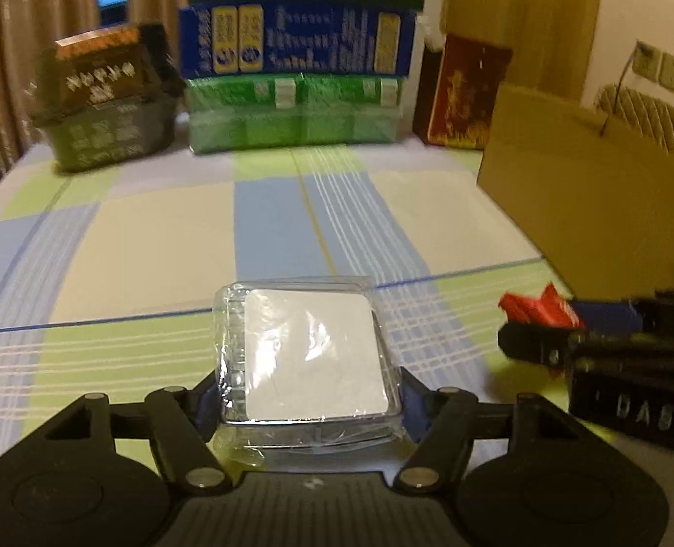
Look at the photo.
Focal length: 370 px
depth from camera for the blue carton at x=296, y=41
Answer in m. 0.350
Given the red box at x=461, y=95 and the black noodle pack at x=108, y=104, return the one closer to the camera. black noodle pack
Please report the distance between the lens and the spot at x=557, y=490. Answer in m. 0.050
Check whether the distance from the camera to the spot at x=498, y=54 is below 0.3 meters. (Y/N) N
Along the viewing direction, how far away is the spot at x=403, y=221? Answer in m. 0.329
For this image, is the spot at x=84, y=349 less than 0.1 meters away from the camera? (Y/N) N
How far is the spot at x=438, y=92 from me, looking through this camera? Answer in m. 0.426
